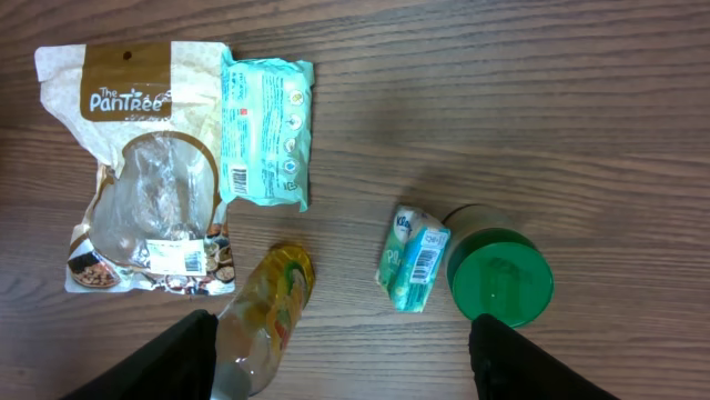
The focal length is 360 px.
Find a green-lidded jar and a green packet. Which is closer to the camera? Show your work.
Green-lidded jar: pixel (499, 273), depth ≈ 23.4 cm
Green packet: pixel (264, 83), depth ≈ 27.1 cm
Compare the depths: 23.4 < 27.1
Closer to the camera: green-lidded jar
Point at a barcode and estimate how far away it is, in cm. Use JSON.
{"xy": [427, 256], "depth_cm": 27.3}
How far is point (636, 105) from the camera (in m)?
0.272
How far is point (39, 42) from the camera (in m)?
0.312
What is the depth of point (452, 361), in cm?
35.3
